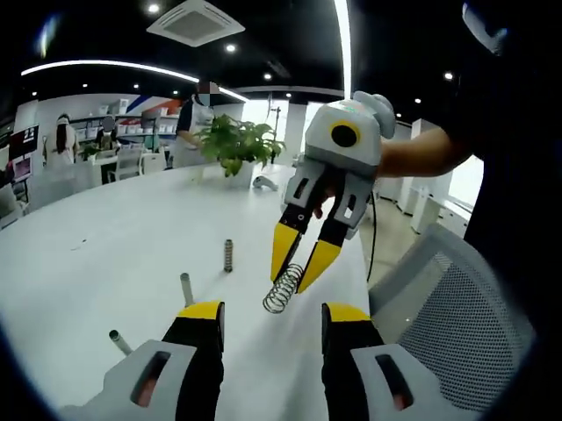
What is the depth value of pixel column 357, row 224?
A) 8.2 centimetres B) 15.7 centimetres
B) 15.7 centimetres
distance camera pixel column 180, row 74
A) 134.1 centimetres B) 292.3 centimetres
B) 292.3 centimetres
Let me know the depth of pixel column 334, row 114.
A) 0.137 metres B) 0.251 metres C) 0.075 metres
A) 0.137 metres
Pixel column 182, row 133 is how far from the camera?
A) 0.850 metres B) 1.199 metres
B) 1.199 metres
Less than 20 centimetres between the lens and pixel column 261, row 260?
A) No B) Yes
A) No
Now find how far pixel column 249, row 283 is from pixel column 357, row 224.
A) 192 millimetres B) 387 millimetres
A) 192 millimetres
